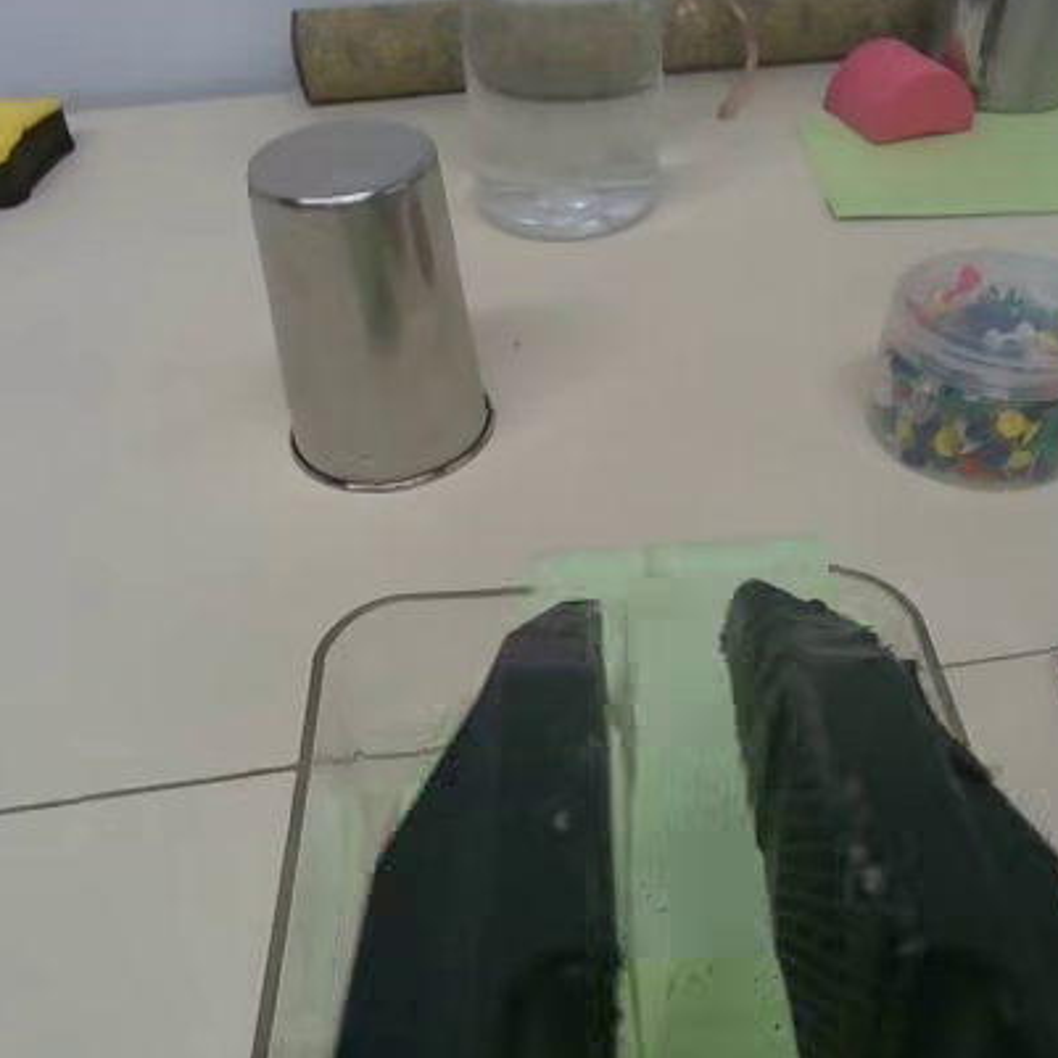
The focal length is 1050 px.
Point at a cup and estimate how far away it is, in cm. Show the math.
Location: (365, 296)
Endpoints: (271, 320), (463, 287)
Span in pixels = √((463 - 271)² + (320 - 287)²) = 195 px
True span ≈ 5.3 cm
Distance from the camera = focal length · true span / span in pixels = 1050 · 5.3 / 195 = 28.5 cm
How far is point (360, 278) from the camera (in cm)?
26.4
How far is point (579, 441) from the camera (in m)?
0.314
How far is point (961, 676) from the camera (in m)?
0.239
